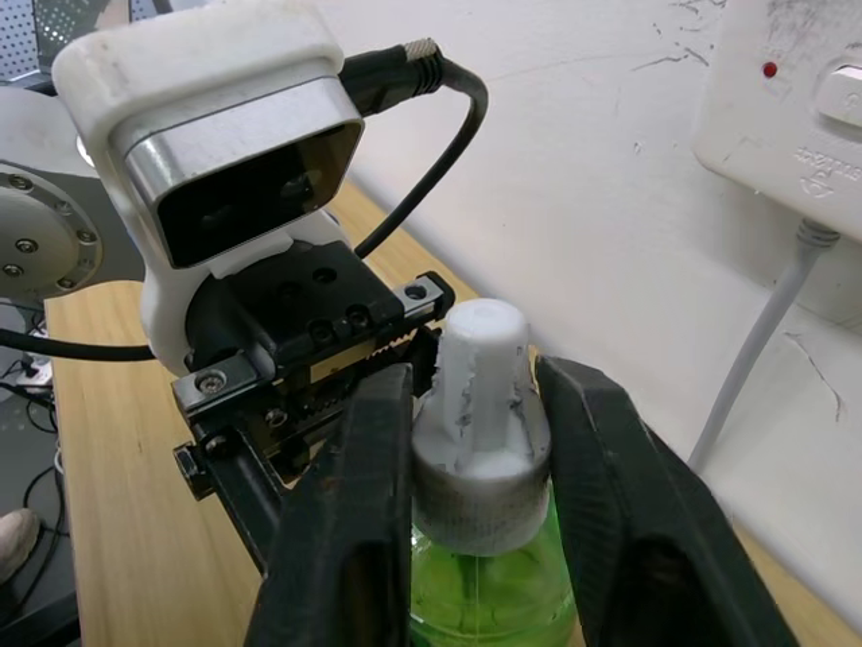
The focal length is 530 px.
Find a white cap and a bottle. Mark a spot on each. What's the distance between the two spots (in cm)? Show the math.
White cap: pixel (480, 427), depth ≈ 8.5 cm
Bottle: pixel (486, 464), depth ≈ 8.5 cm
Difference across the image ≈ 0.6 cm
Depth difference = 8.5 - 8.5 = 0.0 cm
Distance = √(difference across the image² + depth difference²) = √(0.6² + 0.0²) = 0.6 cm
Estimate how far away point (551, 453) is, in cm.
8.8
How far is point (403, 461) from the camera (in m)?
0.07
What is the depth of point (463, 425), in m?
0.09
